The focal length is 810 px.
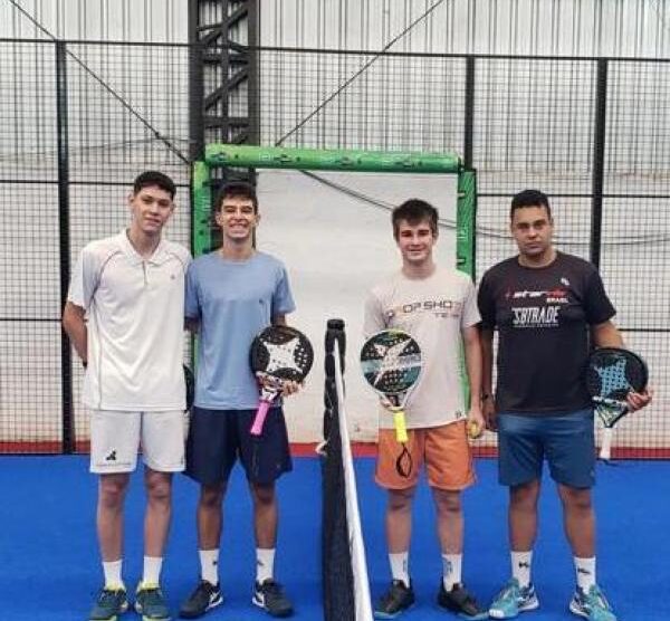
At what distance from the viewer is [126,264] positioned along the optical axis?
3051 mm

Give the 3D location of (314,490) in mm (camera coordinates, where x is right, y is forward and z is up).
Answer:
(-130, 5141, -1139)

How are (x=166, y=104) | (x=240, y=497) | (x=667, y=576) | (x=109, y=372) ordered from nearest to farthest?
(x=109, y=372) → (x=667, y=576) → (x=240, y=497) → (x=166, y=104)

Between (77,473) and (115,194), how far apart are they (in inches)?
81.5

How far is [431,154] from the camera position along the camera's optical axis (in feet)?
16.4

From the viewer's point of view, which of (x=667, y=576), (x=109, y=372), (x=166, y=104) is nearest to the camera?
(x=109, y=372)

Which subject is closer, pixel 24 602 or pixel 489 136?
pixel 24 602

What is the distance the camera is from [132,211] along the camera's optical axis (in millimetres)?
3143

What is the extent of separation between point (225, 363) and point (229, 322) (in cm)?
16

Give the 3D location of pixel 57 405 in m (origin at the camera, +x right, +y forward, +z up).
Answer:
(-2.16, 6.33, -0.74)

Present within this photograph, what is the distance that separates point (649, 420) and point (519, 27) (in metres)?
3.27

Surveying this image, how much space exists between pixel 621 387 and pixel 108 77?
4.50 metres

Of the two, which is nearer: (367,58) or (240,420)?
(240,420)

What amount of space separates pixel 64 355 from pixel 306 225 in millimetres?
2066

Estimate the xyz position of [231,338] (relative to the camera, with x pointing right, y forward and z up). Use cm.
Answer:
(-40, 314, -11)

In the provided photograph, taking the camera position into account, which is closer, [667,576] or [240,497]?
[667,576]

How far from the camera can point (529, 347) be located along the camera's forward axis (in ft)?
10.3

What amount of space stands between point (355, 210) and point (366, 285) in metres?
0.59

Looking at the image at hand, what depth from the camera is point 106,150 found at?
6.15 metres

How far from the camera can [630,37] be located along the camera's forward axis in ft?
21.0

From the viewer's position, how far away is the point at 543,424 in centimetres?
315

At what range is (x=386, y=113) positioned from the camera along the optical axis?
6.18m

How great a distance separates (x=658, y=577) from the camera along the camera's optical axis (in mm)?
3793
